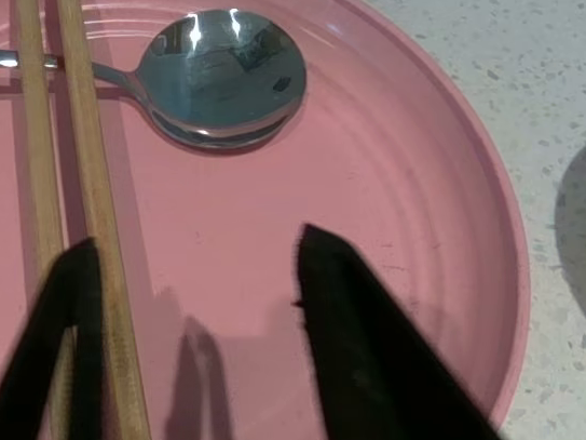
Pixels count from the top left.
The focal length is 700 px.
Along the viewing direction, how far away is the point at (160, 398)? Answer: 185 millimetres
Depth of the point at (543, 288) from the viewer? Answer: 235 millimetres
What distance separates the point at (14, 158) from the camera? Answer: 207 millimetres
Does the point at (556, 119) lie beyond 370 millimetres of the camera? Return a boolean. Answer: false
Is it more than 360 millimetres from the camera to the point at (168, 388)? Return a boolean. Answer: false
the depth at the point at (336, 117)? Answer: 240 millimetres
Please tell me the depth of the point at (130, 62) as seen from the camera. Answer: 234 millimetres
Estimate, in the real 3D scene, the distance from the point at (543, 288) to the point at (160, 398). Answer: 124 millimetres
